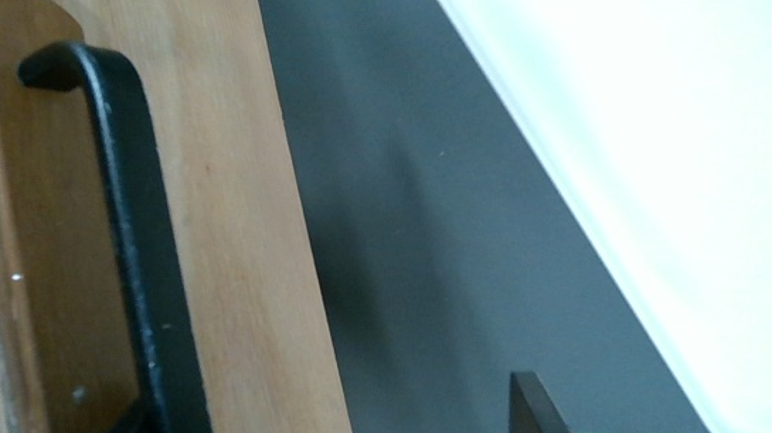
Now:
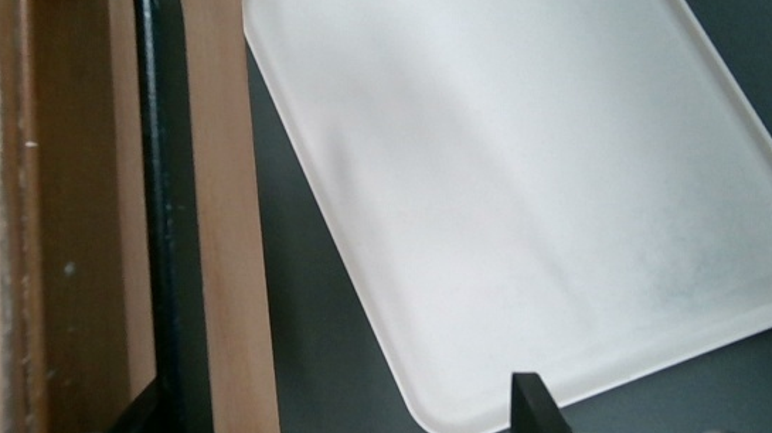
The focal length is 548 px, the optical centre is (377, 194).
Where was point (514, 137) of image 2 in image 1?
out of view
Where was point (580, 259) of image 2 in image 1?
out of view
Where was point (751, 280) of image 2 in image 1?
out of view
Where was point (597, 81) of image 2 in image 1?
out of view
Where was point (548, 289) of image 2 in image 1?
out of view
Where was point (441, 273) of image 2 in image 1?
[731, 258]
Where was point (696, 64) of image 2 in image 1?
out of view
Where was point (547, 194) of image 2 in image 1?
out of view
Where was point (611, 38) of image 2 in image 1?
out of view
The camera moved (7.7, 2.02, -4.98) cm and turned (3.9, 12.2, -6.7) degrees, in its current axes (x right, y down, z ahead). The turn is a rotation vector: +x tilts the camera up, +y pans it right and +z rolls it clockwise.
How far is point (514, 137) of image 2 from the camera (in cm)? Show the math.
Same point in image 1: out of view, so can't triangulate
Depth ≈ 36.7 cm
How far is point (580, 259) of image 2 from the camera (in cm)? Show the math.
Same point in image 1: out of view, so can't triangulate
Depth ≈ 35.0 cm
